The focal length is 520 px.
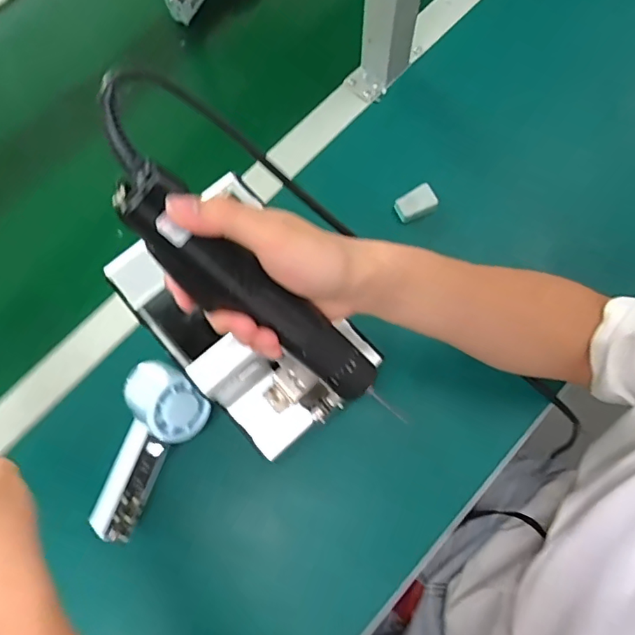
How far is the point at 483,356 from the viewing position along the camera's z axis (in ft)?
1.364

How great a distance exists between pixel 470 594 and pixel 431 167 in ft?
1.837

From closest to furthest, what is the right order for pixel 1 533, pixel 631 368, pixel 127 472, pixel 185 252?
1. pixel 185 252
2. pixel 1 533
3. pixel 631 368
4. pixel 127 472

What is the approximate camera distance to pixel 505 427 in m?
0.492

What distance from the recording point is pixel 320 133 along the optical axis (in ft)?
1.957

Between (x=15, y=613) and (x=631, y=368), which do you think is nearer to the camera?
(x=15, y=613)

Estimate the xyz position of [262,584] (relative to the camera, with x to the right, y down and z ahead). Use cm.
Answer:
(-5.0, 24.2, 46.8)

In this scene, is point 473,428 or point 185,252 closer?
point 185,252

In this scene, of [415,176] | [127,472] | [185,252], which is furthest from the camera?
[415,176]

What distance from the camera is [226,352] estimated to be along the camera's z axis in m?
0.359

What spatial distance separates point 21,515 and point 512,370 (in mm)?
373

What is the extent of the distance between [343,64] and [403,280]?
3.251 feet

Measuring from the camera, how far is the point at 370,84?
0.607m

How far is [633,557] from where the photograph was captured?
11.88 inches

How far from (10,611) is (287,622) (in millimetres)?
238

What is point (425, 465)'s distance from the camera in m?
0.484

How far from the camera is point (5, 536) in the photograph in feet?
1.048

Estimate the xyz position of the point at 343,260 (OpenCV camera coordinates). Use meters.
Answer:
(0.015, -0.033, 0.298)

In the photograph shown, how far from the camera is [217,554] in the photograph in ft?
1.557

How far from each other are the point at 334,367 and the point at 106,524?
0.252 meters

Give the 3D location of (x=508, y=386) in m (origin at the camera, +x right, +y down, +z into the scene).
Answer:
(0.181, 0.065, 0.490)

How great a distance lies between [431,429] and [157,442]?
0.815ft

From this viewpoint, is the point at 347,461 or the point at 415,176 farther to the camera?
the point at 415,176
